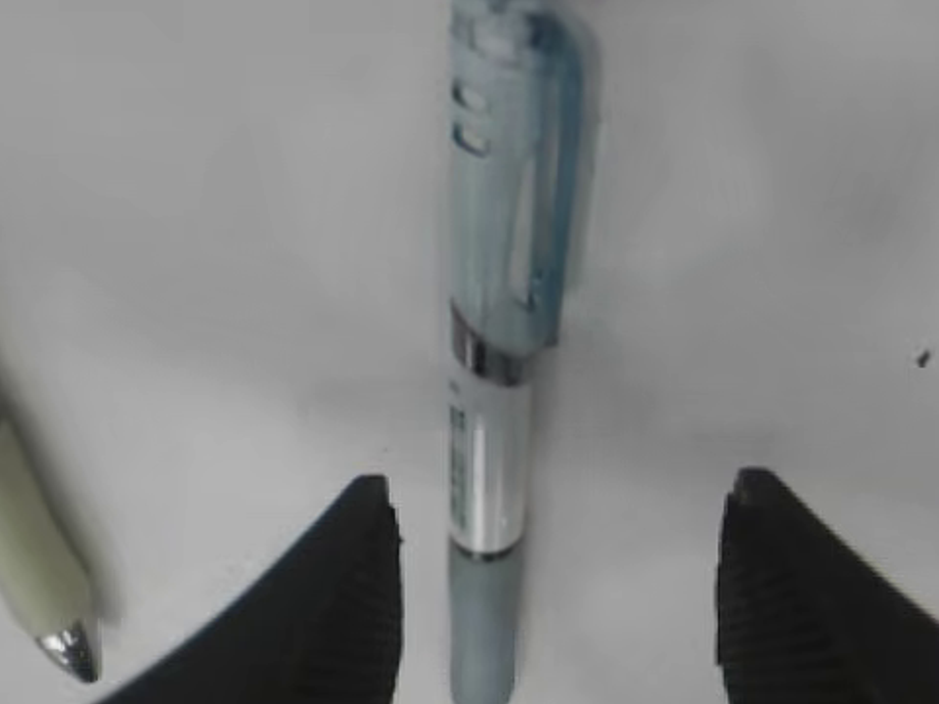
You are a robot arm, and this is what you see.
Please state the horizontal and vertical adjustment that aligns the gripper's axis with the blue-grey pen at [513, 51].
0.4cm to the left; 5.4cm up
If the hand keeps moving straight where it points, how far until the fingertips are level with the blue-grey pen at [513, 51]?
1.2cm
